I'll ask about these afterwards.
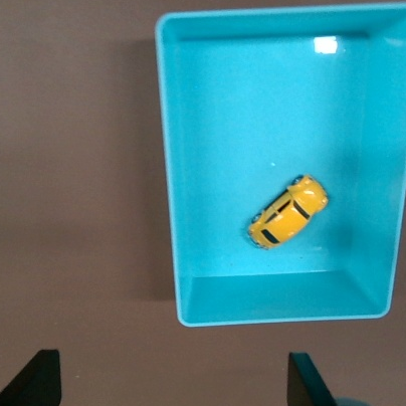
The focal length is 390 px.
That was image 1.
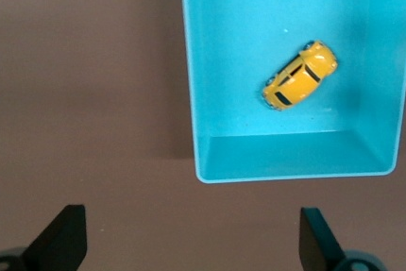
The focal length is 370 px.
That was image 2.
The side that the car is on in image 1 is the right.
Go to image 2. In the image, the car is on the right.
